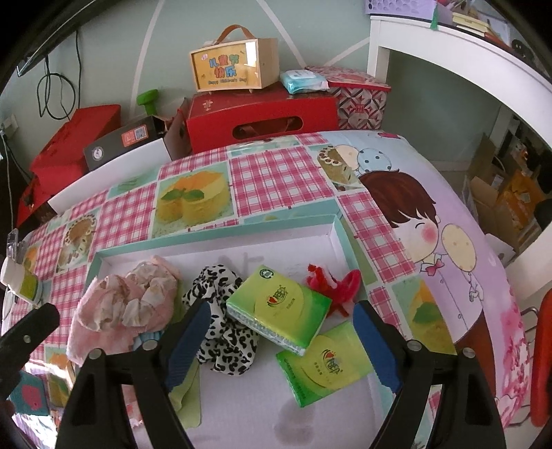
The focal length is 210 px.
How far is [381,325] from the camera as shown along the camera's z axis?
0.270ft

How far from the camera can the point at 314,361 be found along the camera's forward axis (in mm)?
132

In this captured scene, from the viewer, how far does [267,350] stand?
0.525 ft

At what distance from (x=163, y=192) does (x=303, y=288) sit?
253mm

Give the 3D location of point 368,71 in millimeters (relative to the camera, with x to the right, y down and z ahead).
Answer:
(281, -545, 463)

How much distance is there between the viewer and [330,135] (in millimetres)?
344

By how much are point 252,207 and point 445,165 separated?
4.306 ft

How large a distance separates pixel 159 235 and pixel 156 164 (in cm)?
21.3

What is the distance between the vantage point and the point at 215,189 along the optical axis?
0.27 metres

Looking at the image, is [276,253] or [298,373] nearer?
[298,373]

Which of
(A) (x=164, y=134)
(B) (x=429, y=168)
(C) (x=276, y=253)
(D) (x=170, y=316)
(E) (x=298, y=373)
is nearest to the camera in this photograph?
(E) (x=298, y=373)

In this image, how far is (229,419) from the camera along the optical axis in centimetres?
12.5

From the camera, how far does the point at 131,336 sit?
0.423 ft

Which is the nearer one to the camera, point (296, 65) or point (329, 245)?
point (329, 245)

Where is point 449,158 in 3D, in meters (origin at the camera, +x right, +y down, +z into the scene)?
(1.011, -0.511, 0.888)

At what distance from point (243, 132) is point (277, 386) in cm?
43.1

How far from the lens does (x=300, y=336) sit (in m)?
0.12
